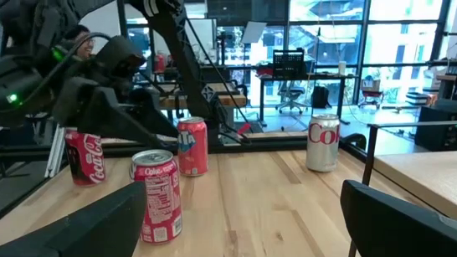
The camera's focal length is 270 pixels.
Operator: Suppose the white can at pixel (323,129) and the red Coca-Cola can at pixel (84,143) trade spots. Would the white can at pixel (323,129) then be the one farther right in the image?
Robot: No.
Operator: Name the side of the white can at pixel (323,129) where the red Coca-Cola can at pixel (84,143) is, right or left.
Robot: Left.
